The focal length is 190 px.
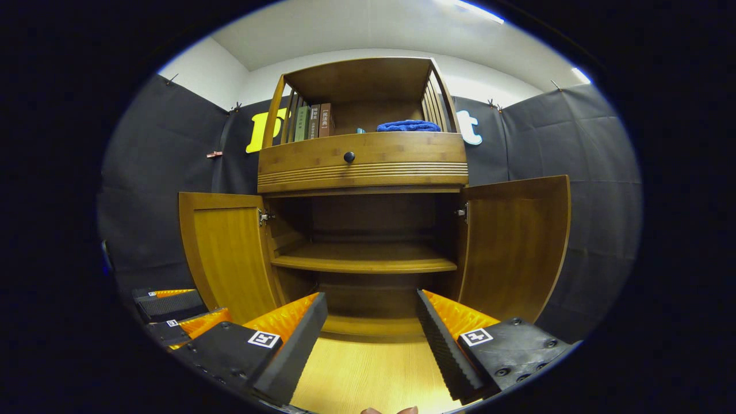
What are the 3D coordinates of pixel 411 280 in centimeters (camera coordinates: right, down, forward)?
(20.7, 37.9, 82.1)

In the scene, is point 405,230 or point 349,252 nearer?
point 349,252

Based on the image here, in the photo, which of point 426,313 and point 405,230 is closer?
point 426,313

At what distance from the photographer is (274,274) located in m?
0.471

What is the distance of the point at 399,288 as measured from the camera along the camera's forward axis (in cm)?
82.9

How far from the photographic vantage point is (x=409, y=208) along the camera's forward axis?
0.806 meters

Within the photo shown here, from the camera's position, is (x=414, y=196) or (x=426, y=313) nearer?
(x=426, y=313)

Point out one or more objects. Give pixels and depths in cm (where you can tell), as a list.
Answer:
- drawer knob [349, 156]: 39.0 cm
- blue cloth [408, 125]: 48.7 cm
- pale wood floor [374, 374]

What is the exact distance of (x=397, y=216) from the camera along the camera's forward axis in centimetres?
81.1

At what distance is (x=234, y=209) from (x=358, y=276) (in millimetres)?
667

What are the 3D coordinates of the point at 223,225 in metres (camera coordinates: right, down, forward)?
(-0.300, 0.033, 0.290)

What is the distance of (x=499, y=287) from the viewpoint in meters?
0.245

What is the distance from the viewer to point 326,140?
16.38 inches

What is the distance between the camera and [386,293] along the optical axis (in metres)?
0.795

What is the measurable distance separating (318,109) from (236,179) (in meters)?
0.620

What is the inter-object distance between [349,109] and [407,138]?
0.586 metres

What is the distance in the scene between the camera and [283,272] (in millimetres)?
522

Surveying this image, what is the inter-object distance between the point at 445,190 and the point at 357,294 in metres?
0.673
